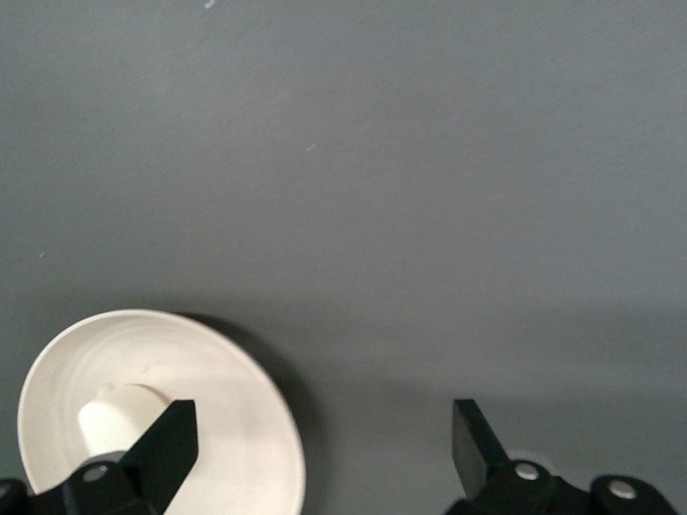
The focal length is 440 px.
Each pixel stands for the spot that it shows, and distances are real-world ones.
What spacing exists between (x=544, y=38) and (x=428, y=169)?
89 mm

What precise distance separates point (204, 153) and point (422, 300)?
0.159 meters

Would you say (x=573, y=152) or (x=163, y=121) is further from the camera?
(x=163, y=121)

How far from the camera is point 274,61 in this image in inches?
9.89

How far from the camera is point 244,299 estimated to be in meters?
0.279

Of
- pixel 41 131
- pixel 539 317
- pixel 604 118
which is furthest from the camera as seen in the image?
pixel 41 131

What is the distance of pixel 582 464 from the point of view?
0.865 feet

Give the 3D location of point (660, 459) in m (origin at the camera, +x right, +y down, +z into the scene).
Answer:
(0.189, 0.120, 0.256)

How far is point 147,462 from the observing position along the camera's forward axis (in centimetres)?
11.6

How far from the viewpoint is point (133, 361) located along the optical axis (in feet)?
0.946

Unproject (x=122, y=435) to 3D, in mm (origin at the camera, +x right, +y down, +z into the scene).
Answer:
(-140, 113, 274)

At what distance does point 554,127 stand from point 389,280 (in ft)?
0.405

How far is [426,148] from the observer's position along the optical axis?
0.247m

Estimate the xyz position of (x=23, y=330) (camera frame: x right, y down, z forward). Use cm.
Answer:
(-22.9, 5.2, 30.9)

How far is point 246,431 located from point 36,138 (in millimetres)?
234

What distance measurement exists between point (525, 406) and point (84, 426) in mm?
280

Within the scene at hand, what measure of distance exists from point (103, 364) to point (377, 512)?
20.9 centimetres

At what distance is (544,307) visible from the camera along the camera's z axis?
0.825 feet

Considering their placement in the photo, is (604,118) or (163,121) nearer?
(604,118)

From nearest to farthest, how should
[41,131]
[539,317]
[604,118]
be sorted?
[604,118] → [539,317] → [41,131]

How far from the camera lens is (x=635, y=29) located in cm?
22.1

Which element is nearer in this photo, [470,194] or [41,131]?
[470,194]

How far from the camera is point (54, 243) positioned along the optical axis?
0.293 meters
